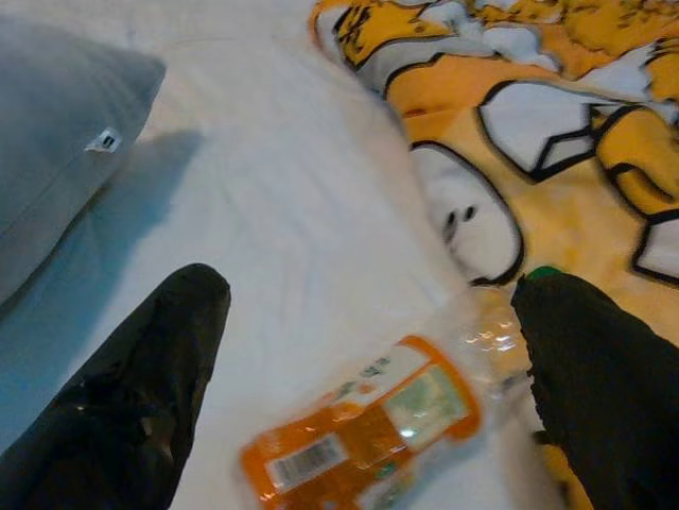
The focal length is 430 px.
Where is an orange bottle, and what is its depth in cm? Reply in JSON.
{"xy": [367, 441], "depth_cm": 17.0}
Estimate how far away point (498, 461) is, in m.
0.20
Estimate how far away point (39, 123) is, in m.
0.23
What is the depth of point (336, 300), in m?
0.27
